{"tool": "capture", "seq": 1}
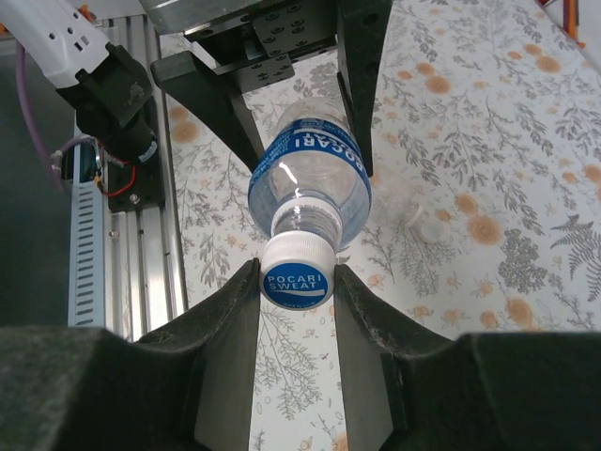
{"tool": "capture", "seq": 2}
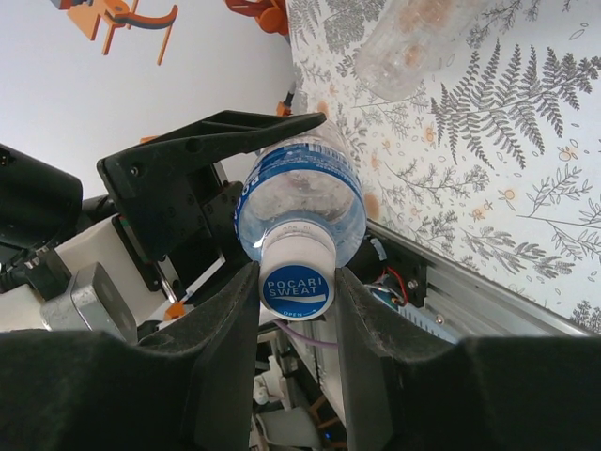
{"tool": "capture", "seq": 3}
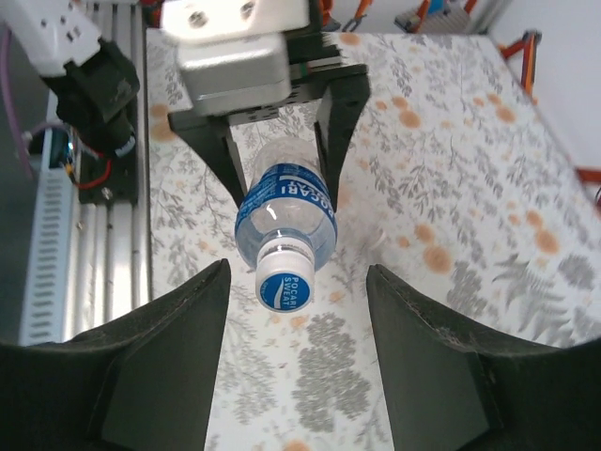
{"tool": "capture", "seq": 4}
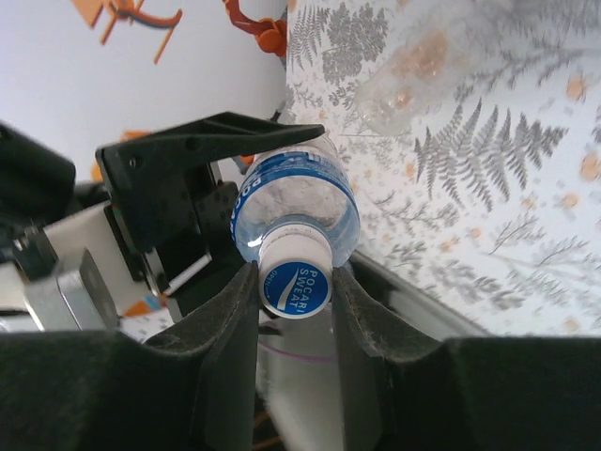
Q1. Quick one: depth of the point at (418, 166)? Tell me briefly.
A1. The camera is 16 inches from the point at (418, 166).

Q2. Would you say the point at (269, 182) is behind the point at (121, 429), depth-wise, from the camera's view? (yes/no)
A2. Yes

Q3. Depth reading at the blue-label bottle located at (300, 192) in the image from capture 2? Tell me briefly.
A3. Depth: 6 inches.

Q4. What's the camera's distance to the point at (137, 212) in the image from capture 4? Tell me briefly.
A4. Maybe 8 inches.

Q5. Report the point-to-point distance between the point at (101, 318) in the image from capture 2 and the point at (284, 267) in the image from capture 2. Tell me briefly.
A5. Close to 4 inches.

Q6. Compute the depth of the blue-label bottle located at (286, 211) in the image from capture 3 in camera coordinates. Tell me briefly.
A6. About 8 inches from the camera.

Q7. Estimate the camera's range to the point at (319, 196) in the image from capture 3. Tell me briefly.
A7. Close to 9 inches.

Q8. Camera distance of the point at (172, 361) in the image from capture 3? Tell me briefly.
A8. Estimated at 3 inches.

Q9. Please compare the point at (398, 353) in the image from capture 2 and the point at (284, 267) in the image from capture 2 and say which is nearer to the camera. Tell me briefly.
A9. the point at (398, 353) in the image from capture 2

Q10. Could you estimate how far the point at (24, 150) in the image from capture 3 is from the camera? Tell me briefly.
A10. Estimated at 18 inches.

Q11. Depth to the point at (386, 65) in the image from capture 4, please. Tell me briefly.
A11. Estimated at 17 inches.

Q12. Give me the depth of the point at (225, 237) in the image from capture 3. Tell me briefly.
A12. The depth is 19 inches.

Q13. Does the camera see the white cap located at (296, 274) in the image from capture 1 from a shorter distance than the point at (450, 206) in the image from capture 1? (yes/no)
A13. Yes

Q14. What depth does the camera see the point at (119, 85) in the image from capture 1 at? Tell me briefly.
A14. The camera is 16 inches from the point at (119, 85) in the image from capture 1.

